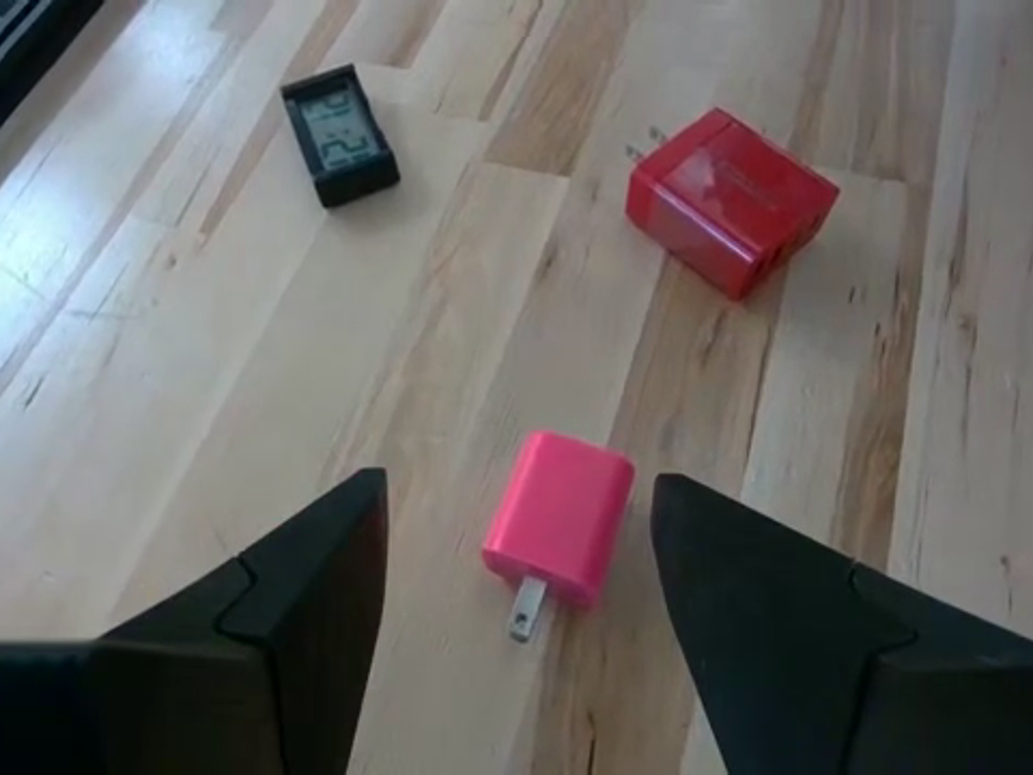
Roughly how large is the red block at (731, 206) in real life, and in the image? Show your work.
Actual span ≈ 6.0 cm
Opposite edges: (653, 151), (794, 250)
Apparent span = sqrt((794 - 653)^2 + (250 - 151)^2) = 172 px
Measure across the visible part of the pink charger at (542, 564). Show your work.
Actual span ≈ 5.7 cm
Opposite edges: (517, 640), (582, 444)
Apparent span = sqrt((582 - 517)^2 + (640 - 444)^2) = 206 px
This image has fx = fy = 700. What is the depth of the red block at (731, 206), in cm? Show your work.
Depth = focal length * actual span / apparent span = 700 * 6.0 / 172 = 24.4 cm
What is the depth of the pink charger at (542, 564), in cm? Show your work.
Depth = focal length * actual span / apparent span = 700 * 5.7 / 206 = 19.4 cm
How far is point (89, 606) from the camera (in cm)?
22.8
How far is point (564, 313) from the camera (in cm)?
25.7
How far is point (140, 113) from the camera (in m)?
0.33
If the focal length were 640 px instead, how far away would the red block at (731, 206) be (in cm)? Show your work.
Depth = focal length * actual span / apparent span = 640 * 6.0 / 172 = 22.3 cm
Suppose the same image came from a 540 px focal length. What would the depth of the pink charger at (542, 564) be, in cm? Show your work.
Depth = focal length * actual span / apparent span = 540 * 5.7 / 206 = 14.9 cm
